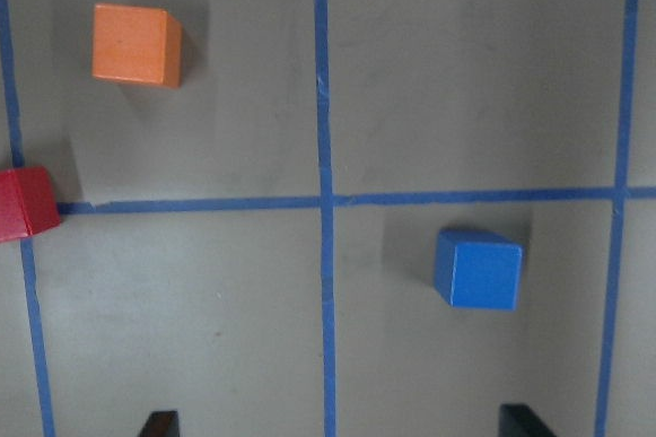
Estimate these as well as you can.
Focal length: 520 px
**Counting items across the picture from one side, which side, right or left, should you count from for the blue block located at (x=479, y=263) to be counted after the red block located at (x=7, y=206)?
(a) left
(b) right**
a

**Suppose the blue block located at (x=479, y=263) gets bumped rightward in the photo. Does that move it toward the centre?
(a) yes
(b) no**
b

